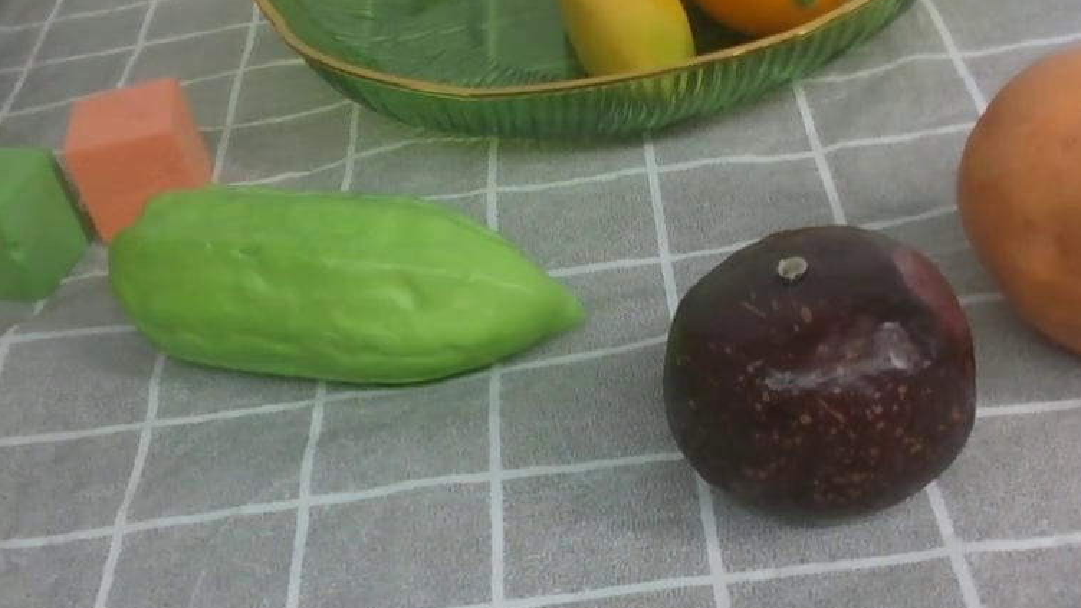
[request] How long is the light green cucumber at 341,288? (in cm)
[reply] 12.6 centimetres
